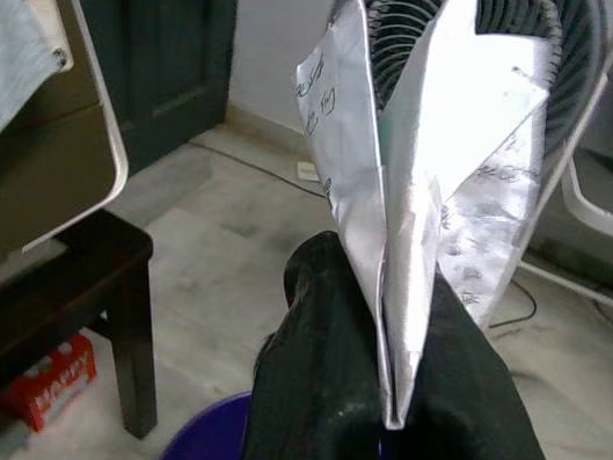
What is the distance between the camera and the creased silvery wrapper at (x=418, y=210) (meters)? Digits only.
0.061

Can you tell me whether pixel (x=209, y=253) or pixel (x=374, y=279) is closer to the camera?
pixel (x=374, y=279)

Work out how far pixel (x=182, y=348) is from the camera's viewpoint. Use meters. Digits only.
0.931

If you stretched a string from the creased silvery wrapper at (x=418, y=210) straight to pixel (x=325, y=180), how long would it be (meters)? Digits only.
0.023

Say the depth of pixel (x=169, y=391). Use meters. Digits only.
0.865

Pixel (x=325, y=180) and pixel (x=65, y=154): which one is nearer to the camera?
pixel (x=325, y=180)

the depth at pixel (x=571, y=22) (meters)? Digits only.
0.406

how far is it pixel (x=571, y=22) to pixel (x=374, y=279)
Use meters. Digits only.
0.457

